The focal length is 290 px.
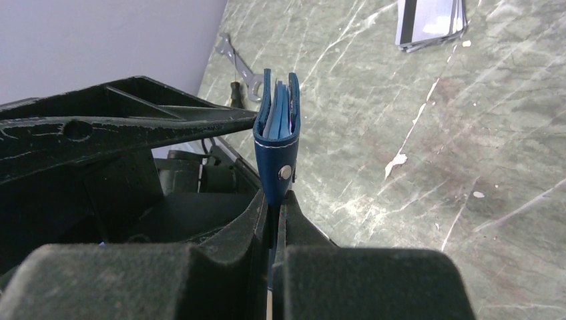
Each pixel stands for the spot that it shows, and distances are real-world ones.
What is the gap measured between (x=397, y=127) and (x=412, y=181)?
0.200 feet

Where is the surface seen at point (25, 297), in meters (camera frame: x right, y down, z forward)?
(-0.027, 0.014, 0.030)

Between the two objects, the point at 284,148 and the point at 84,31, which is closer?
the point at 284,148

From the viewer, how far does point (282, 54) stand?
0.468 meters

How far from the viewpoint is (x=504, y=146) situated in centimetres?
24.4

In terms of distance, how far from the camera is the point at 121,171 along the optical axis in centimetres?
16.4

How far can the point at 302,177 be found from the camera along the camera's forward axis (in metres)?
0.409

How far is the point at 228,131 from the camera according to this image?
141 millimetres

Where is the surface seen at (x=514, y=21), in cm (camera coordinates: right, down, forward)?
(19.6, -11.9, 24.8)

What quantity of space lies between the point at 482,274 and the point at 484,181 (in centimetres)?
8.0

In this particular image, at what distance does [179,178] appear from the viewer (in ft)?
1.360

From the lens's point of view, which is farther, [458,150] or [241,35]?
[241,35]

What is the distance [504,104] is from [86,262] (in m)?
0.305

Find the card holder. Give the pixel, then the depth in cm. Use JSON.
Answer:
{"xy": [277, 133], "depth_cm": 11.0}

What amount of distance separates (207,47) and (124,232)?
0.599 m

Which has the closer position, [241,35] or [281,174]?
[281,174]

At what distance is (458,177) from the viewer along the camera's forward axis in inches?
10.51

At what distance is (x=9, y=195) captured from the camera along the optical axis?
0.114 metres
